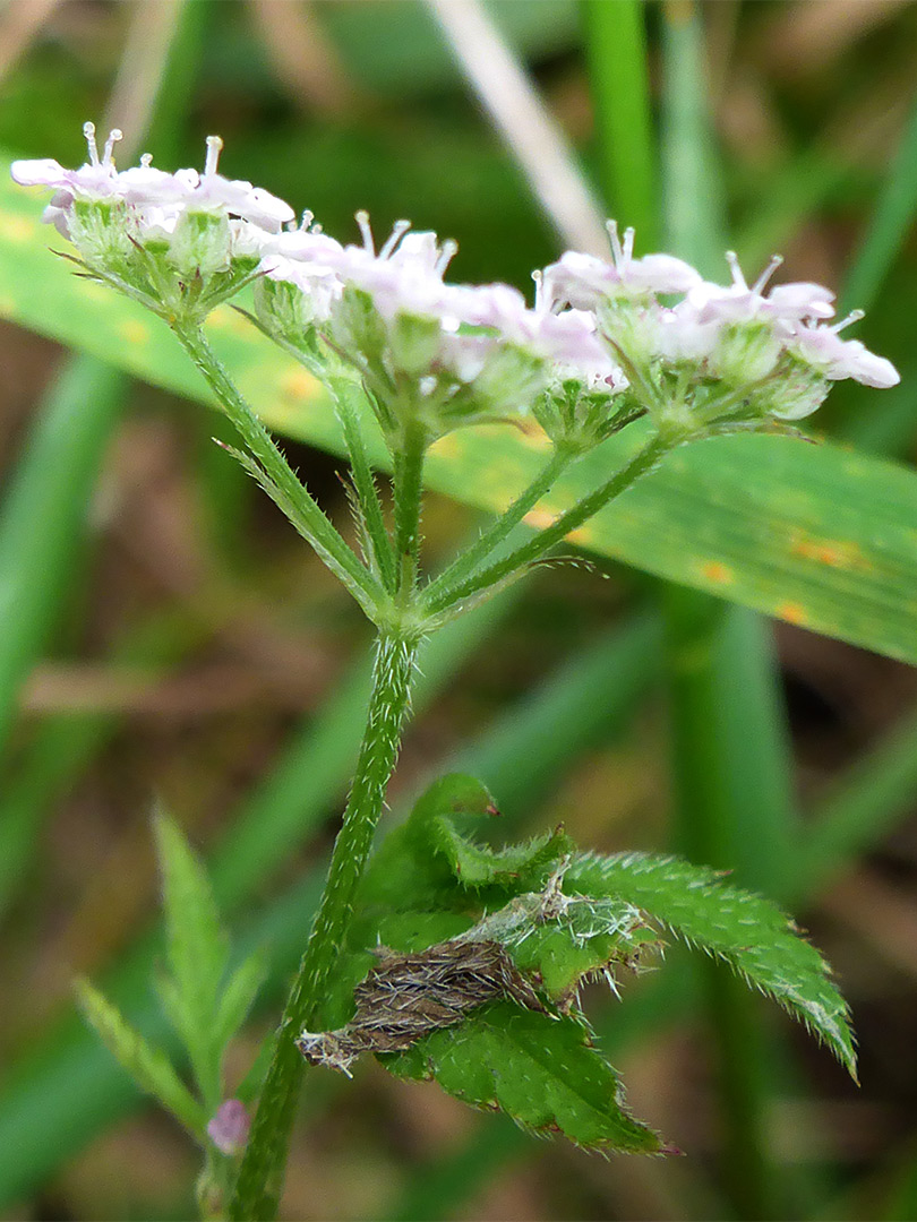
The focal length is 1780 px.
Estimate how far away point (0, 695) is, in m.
0.076
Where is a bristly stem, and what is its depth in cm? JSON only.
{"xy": [283, 475], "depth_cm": 5.1}
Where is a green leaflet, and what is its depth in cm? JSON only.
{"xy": [185, 991], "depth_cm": 5.8}
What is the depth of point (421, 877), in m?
0.053
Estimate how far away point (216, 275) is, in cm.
5.2
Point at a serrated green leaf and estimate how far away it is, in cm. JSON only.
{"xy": [727, 934], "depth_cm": 4.9}
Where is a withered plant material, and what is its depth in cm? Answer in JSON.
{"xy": [418, 999], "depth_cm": 4.9}
